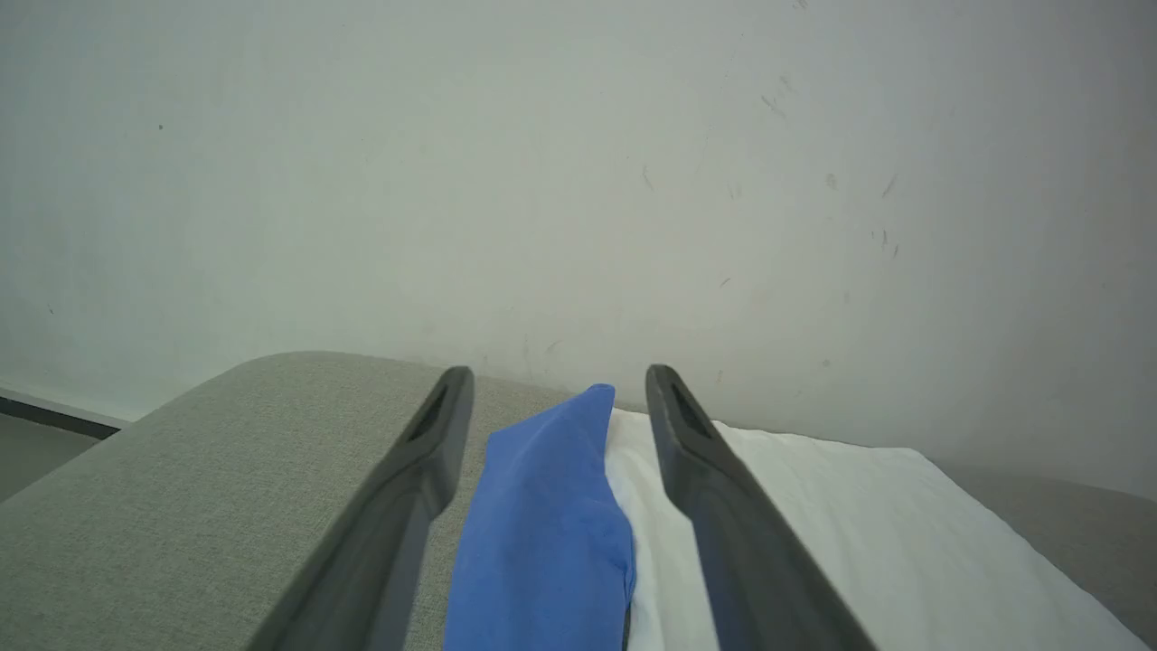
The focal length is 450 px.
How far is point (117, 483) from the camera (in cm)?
28.5
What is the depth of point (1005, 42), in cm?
41.7
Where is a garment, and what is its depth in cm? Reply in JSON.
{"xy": [544, 563], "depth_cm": 24.8}
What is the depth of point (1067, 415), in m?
0.544
